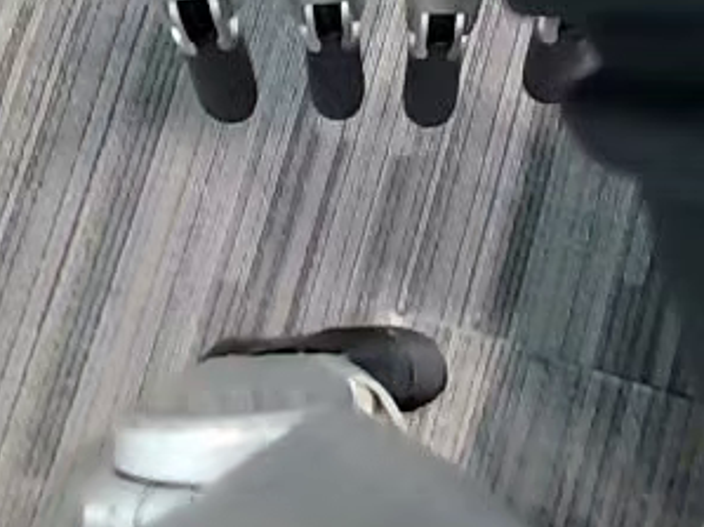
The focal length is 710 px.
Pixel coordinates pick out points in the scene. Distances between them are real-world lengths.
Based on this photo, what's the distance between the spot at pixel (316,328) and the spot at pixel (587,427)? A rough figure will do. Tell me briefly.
approx 227 mm
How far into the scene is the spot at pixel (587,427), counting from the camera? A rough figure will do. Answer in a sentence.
It's about 577 mm away.
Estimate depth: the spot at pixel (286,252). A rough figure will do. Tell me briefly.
Around 587 mm.
